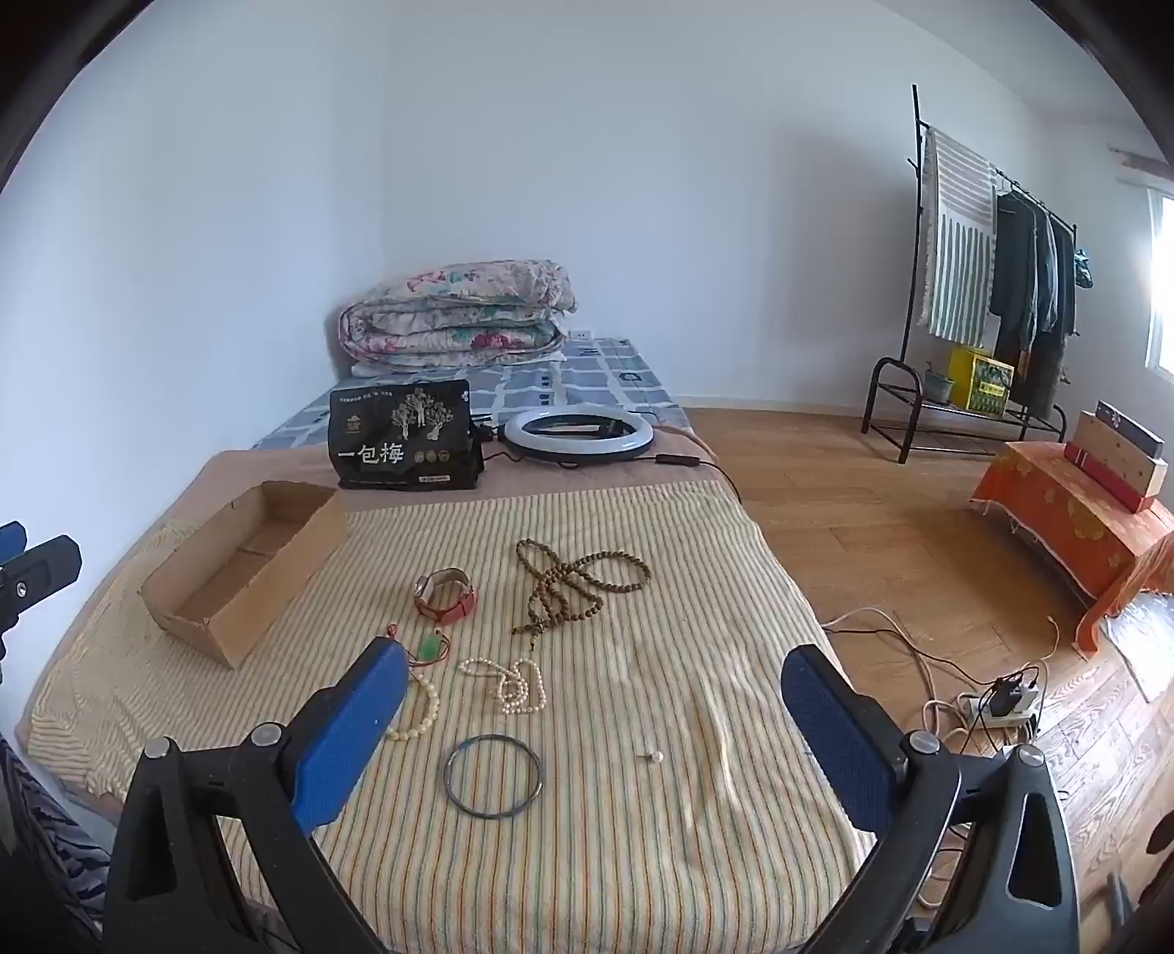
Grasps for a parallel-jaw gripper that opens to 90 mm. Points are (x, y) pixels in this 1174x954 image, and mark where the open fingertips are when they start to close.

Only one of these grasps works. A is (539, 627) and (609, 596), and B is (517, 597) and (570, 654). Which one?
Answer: A

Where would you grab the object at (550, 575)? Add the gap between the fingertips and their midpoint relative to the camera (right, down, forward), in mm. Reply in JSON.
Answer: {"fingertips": [[531, 613], [610, 582]], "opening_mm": 88, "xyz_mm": [-18, 84, 430]}

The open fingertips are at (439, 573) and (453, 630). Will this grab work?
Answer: Yes

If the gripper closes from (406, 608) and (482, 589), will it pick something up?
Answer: Yes

